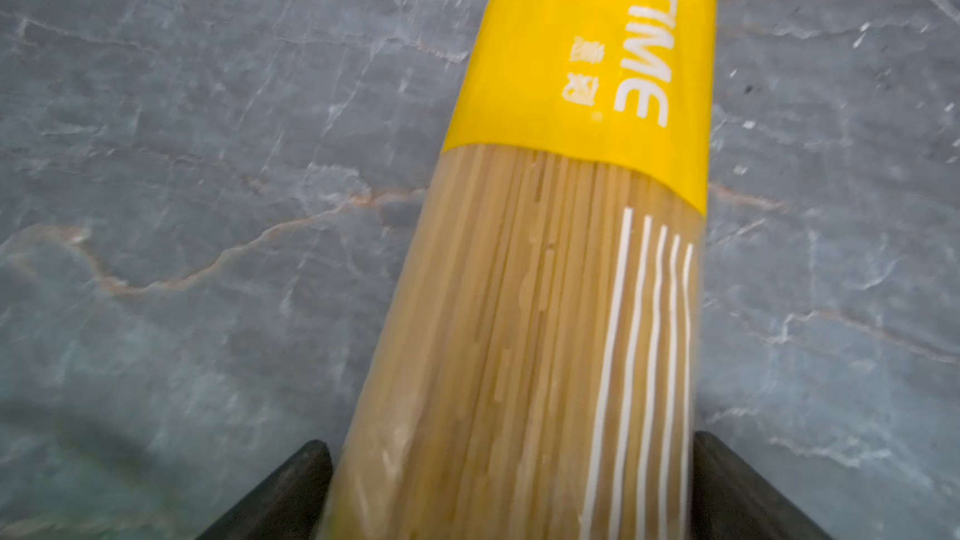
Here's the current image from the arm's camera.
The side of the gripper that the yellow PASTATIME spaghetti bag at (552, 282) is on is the right.
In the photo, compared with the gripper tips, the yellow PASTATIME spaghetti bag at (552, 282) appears higher.
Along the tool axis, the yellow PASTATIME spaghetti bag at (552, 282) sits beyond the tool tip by 1.1 centimetres.
